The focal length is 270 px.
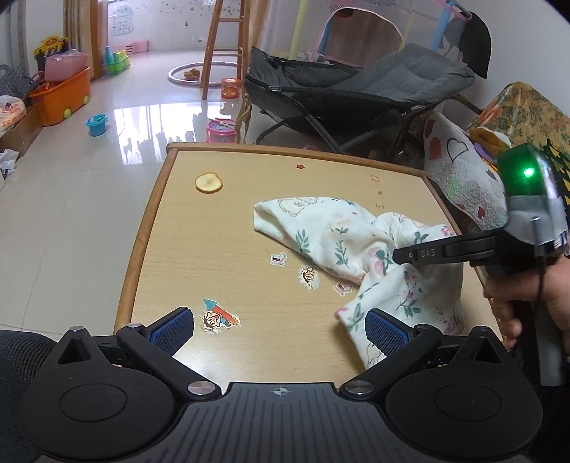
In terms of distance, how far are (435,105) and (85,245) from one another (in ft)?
4.22

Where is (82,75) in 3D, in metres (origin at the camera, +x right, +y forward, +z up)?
(-1.465, 1.235, 1.270)

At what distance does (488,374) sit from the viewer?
0.05m

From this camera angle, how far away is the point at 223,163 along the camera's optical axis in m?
0.39

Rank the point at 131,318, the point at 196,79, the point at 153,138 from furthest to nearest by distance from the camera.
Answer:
the point at 196,79 > the point at 153,138 > the point at 131,318

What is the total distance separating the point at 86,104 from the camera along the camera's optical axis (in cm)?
144.2

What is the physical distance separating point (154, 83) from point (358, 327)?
2.40 metres

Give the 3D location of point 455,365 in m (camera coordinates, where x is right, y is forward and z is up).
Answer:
(0.051, 0.062, -0.035)

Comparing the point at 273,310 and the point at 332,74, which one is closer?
the point at 273,310

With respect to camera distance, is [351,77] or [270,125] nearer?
[351,77]

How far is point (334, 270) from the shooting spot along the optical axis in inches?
11.10

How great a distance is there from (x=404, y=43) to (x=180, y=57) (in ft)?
8.73

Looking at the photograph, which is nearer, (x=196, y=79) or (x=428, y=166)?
(x=428, y=166)

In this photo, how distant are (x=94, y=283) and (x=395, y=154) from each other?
139.3 centimetres

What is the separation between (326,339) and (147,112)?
174.2 centimetres

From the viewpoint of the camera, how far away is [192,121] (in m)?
1.37

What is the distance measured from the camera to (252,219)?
324 millimetres

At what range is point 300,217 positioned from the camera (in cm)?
29.5

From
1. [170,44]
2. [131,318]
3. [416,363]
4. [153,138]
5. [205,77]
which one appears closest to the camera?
[416,363]

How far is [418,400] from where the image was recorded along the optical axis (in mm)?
51

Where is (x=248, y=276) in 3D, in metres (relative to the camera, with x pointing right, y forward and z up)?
(-0.035, 0.275, -0.029)

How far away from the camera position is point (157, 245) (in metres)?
0.28

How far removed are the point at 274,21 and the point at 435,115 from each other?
42.16 inches
